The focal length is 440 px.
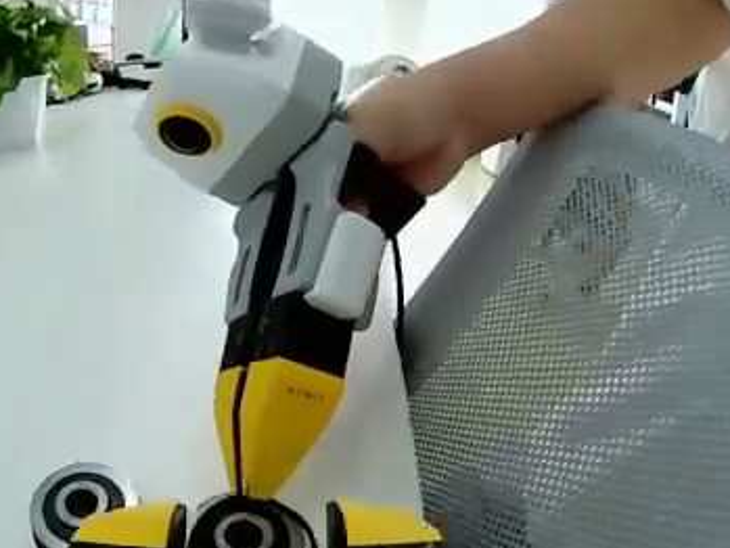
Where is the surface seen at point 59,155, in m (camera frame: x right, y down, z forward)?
(-0.458, -0.194, 0.546)

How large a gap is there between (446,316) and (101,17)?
4.999 m

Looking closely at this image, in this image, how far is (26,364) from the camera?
185 mm

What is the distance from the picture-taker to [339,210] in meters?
0.147

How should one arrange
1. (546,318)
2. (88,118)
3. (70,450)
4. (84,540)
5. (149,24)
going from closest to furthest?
(84,540) < (70,450) < (546,318) < (88,118) < (149,24)

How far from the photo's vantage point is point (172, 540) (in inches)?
2.99

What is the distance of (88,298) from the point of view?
0.252 meters

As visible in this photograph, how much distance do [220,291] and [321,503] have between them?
0.171m

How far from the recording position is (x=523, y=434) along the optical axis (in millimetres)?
201

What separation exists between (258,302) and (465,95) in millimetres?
148

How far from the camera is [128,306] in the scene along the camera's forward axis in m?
0.253

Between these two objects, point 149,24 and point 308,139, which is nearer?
point 308,139

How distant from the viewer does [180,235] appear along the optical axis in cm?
35.7

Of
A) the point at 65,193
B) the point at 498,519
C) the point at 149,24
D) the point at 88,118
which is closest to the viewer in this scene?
the point at 498,519

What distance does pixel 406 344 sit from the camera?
295mm

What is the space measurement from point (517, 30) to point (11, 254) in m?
0.407

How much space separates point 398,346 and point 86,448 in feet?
0.640

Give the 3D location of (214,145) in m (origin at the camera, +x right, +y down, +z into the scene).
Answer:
(-0.058, -0.052, 0.164)

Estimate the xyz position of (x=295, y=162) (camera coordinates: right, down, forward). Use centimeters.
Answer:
(-2.7, -4.6, 17.4)

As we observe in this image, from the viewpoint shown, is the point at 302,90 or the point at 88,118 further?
the point at 88,118

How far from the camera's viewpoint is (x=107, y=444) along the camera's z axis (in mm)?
161

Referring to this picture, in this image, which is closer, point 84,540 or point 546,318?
point 84,540

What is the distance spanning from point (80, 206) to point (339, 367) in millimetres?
384
